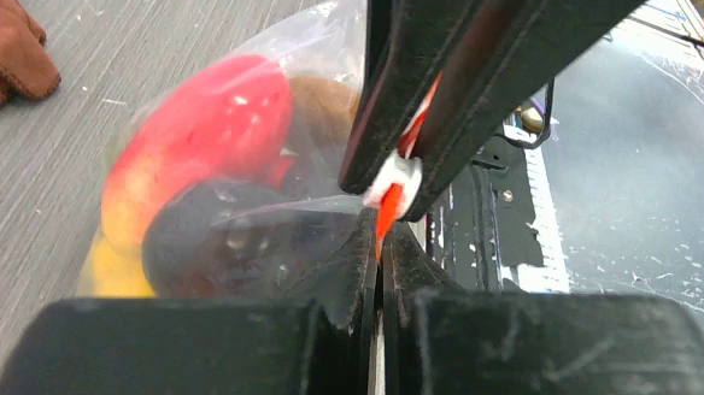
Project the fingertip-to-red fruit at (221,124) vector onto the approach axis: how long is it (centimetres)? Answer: Roughly 6.3 centimeters
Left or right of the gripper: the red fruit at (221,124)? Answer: Left
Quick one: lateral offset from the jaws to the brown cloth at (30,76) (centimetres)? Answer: Left: 25.1 centimeters
